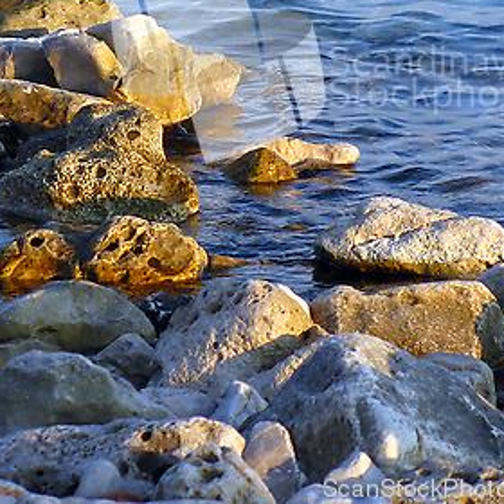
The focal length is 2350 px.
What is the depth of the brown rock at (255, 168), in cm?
1178.9
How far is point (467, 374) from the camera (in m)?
7.848
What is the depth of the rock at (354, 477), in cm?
613.3
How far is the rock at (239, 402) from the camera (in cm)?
708.6
